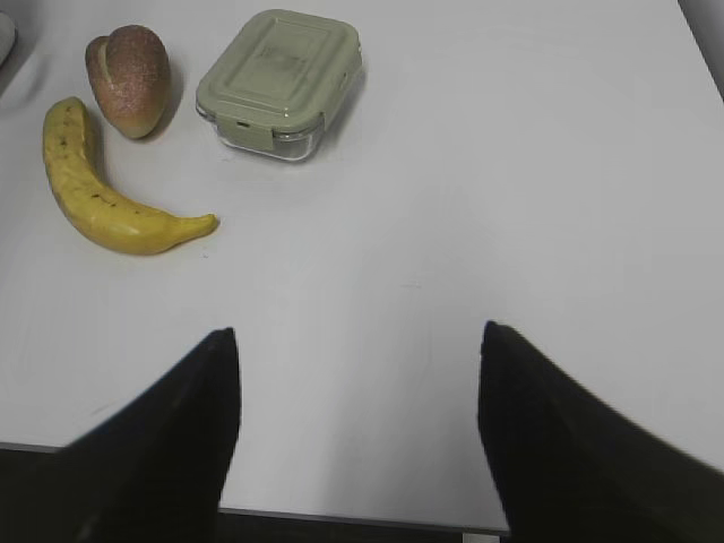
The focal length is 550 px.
- If a crop mistakenly cut the banana out of the photo, which half was removed, right or left?
- left
- To push the banana off the farther of the photo's left and right edges, which side of it do I poke, left or right?
- left
